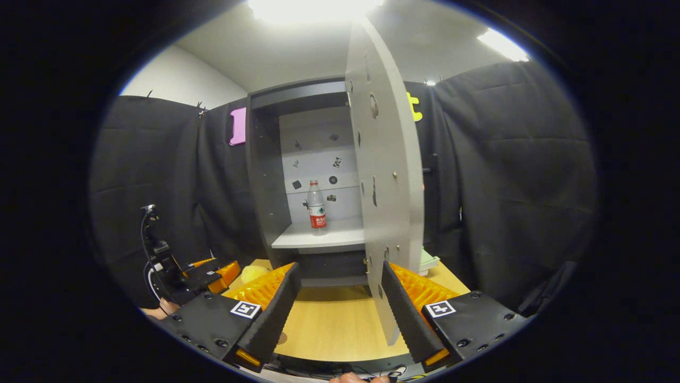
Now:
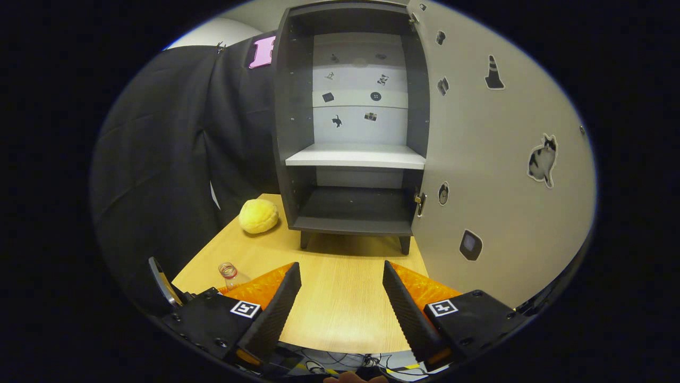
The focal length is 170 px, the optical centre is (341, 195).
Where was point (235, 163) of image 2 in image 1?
[230, 234]
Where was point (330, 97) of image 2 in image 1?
[298, 184]
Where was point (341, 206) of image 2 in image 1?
[317, 268]
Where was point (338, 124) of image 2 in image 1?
[307, 207]
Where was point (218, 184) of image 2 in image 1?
[217, 251]
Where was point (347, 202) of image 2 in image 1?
[322, 265]
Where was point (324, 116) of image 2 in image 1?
[296, 202]
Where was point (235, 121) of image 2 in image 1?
[226, 199]
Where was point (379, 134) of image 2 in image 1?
[340, 213]
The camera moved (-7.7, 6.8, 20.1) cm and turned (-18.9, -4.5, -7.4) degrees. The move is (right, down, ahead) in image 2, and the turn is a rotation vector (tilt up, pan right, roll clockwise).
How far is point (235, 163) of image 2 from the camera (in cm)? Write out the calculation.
In image 1: (230, 234)
Lens distortion: too large to triangulate
Depth ≈ 71.6 cm
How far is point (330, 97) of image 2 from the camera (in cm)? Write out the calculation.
In image 1: (298, 184)
Lens distortion: too large to triangulate
Depth ≈ 50.7 cm
